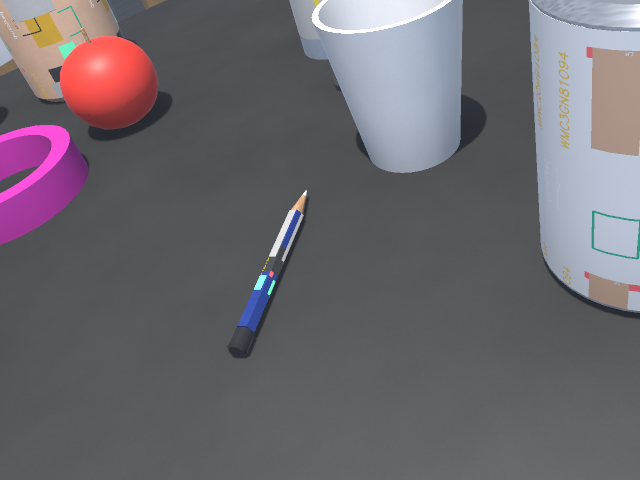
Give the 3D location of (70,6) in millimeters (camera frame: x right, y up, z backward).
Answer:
(-187, 175, -471)

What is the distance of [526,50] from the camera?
378 mm

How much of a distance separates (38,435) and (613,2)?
0.808 feet

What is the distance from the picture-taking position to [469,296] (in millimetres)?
243

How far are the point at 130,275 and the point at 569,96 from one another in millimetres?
219

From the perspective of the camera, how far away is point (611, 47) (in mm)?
159

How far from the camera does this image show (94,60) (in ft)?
1.32

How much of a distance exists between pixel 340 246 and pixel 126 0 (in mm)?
3336

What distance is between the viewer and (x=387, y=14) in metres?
0.32

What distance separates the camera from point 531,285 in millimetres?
239

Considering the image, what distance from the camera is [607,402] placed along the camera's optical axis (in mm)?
196

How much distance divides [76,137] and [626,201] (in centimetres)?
38.3

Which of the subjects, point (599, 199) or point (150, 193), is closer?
point (599, 199)

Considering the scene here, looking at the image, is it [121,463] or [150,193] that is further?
[150,193]

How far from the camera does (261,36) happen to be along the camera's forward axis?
50.9cm

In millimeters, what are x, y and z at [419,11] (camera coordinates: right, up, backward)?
(49, 113, -311)

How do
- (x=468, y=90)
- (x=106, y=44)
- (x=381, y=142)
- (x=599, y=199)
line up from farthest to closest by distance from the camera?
(x=106, y=44) > (x=468, y=90) > (x=381, y=142) > (x=599, y=199)

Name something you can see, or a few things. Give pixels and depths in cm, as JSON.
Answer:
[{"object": "cup", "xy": [398, 75], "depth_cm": 27.3}]
